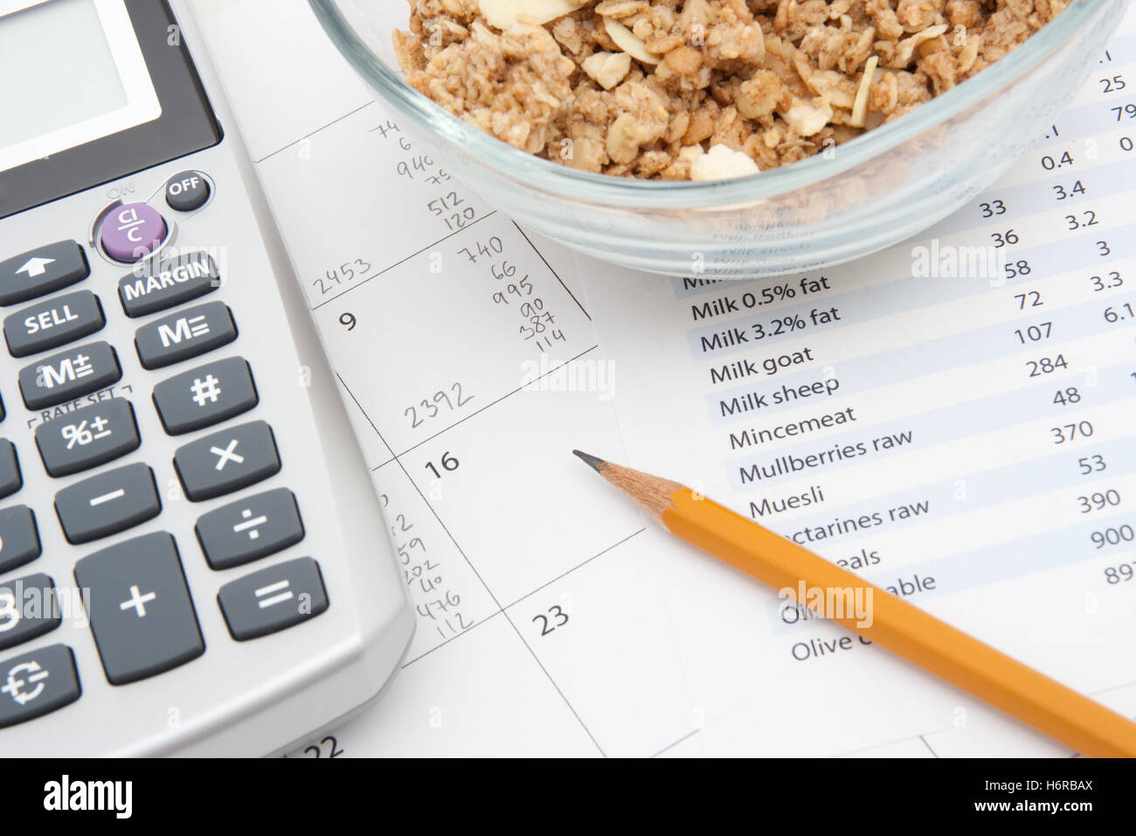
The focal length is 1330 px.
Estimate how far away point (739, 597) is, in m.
0.20
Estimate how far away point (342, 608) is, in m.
0.18
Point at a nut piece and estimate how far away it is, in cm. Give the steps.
Position in the image: (720, 163)
Opposite edges: (680, 152), (757, 163)
Size in pixels = sqrt((757 - 680)^2 + (163 - 152)^2) = 78 px
True size ≈ 1.1 cm
Depth = focal length * true size / size in pixels = 1330 * 1.1 / 78 = 18.8 cm
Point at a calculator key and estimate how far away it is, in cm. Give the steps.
Position in the image: (140, 608)
Opposite edges: (125, 541), (154, 674)
Size in pixels = sqrt((154 - 125)^2 + (674 - 541)^2) = 136 px
True size ≈ 1.9 cm
Depth = focal length * true size / size in pixels = 1330 * 1.9 / 136 = 18.6 cm
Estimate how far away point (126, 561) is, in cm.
18.8
